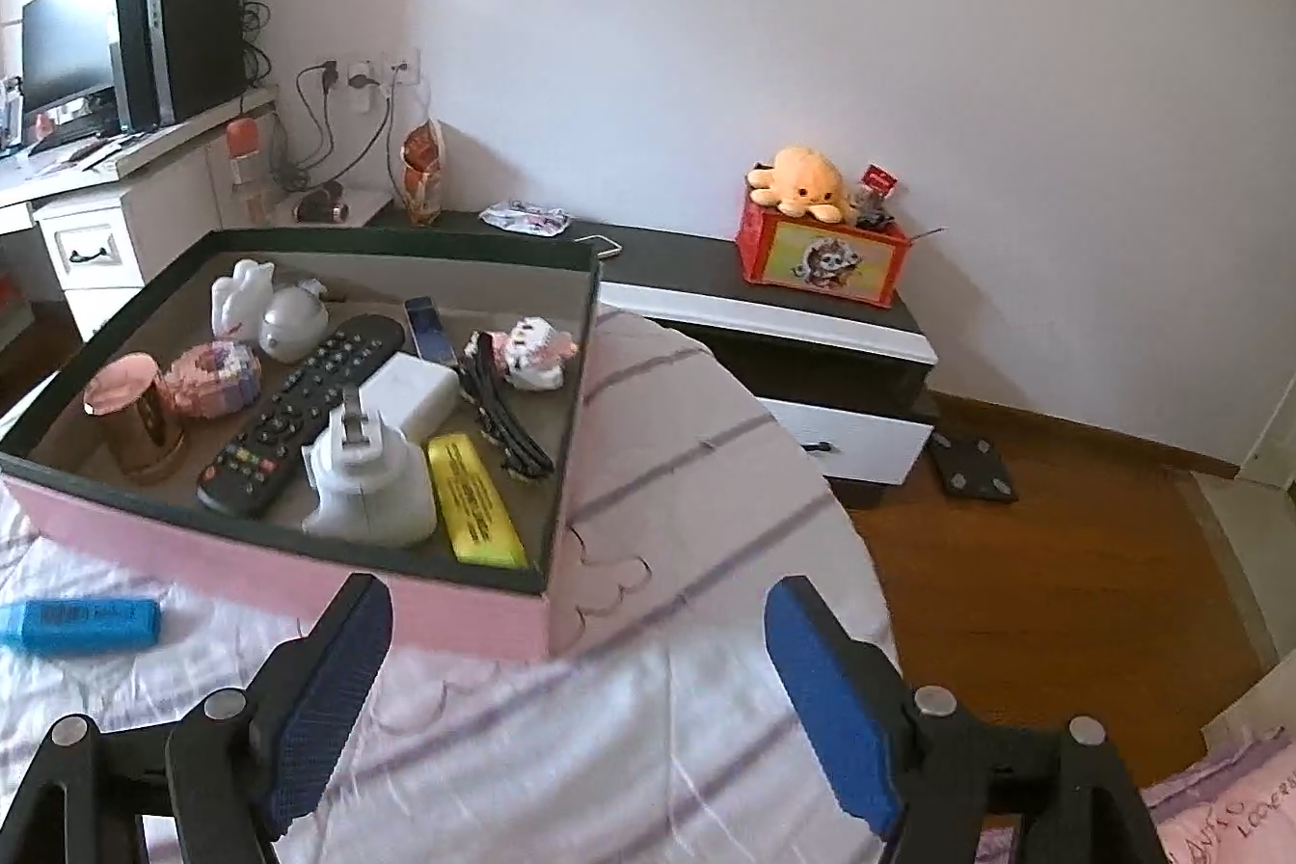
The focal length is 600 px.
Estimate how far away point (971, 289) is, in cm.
121.9
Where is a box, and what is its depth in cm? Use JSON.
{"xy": [481, 281], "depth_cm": 35.5}
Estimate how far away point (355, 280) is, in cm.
36.1
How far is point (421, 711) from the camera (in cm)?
18.6
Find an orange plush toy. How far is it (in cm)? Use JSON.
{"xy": [803, 185], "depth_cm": 96.9}
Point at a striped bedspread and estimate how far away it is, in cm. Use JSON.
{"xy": [610, 833], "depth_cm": 15.7}
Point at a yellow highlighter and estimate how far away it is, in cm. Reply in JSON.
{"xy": [481, 533], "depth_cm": 22.6}
